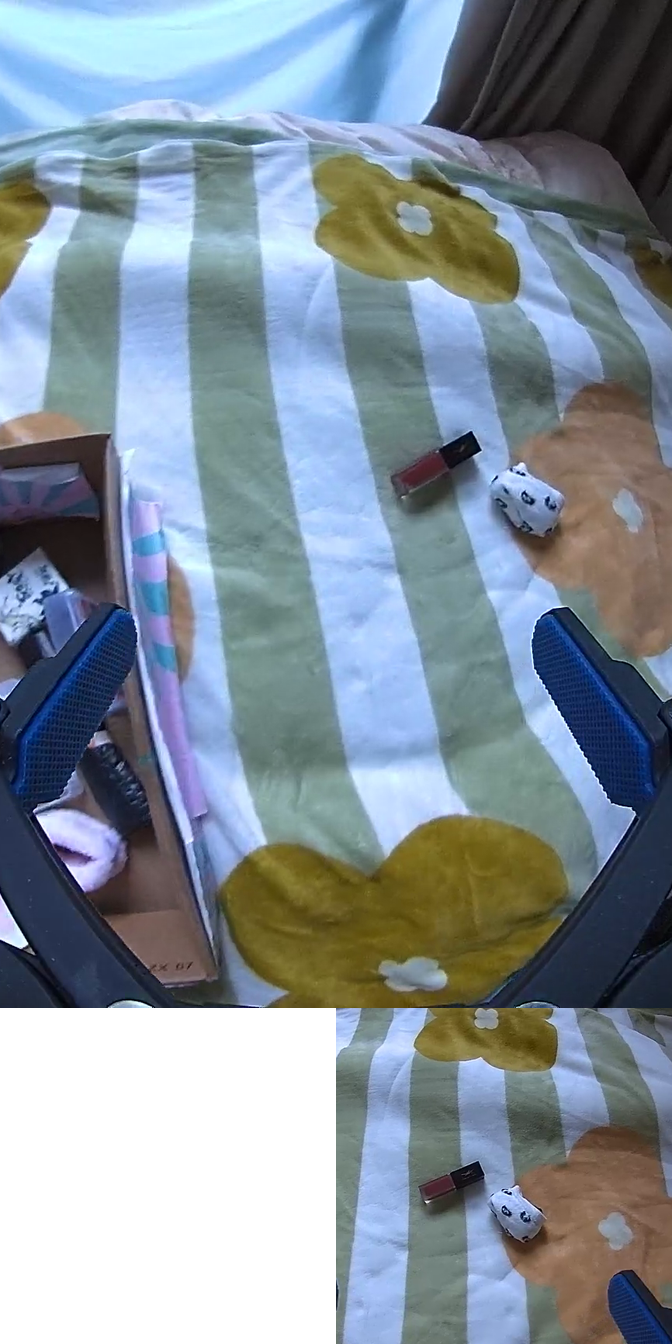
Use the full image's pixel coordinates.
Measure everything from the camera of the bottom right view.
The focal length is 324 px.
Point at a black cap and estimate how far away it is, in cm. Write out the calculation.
Location: (452, 1181)
Endpoints: (421, 1195), (482, 1168)
Apparent size = sqrt((482 - 421)**2 + (1195 - 1168)**2) = 67 px
Actual size ~ 8.3 cm
Depth = focal length * actual size / apparent size = 324 * 8.3 / 67 = 40.1 cm
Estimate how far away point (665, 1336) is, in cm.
7.0
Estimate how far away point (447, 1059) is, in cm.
46.7
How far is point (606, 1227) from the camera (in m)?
0.36
